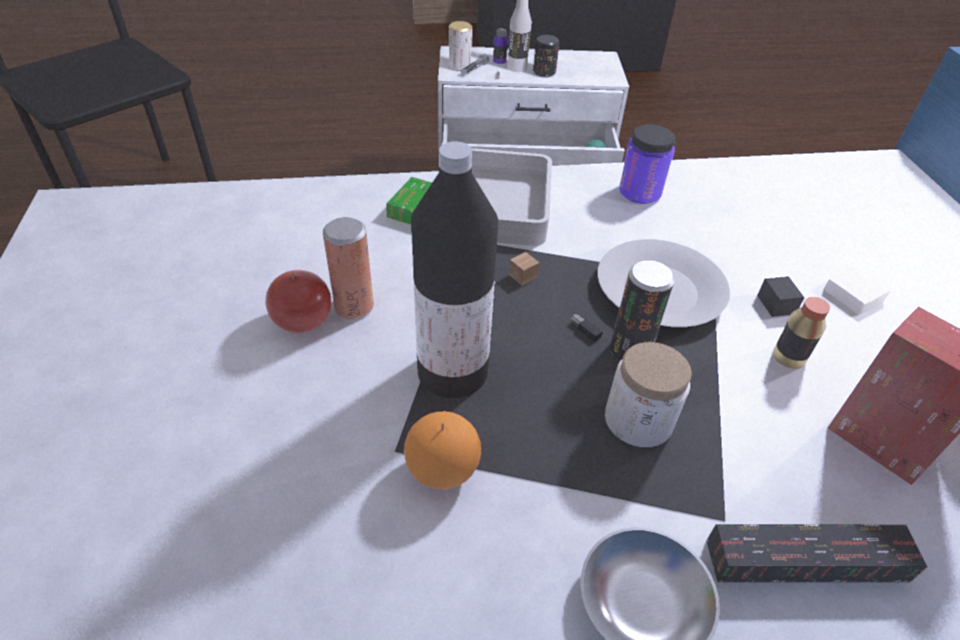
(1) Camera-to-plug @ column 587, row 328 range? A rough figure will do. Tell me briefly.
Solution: The camera is 88 cm from the plug @ column 587, row 328.
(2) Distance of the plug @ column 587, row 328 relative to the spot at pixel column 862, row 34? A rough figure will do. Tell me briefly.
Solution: 379 cm or so.
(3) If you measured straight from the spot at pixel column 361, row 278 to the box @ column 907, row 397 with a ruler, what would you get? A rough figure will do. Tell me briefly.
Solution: They're about 63 cm apart.
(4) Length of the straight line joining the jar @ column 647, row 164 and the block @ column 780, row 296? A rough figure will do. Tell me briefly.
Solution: About 29 cm, straight-line.
